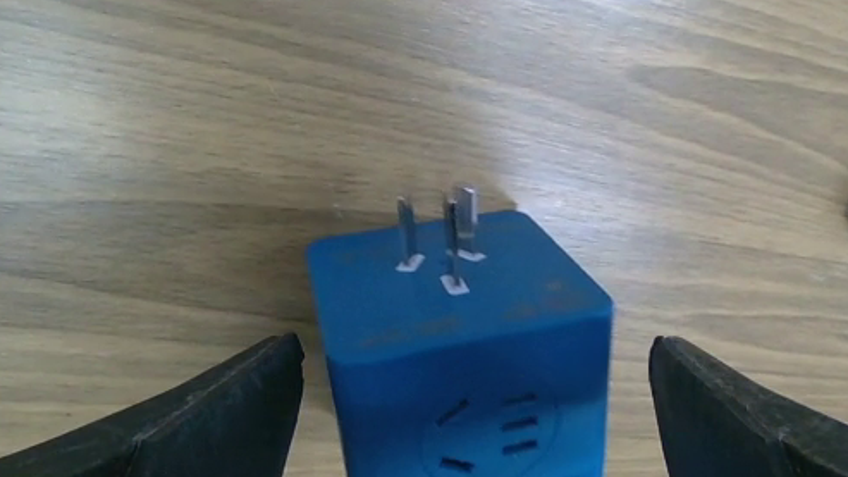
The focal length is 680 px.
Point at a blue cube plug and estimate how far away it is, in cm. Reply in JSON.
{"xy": [460, 379], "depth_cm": 12.8}
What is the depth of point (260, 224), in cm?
16.5
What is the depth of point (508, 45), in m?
0.167
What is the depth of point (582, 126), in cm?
18.3
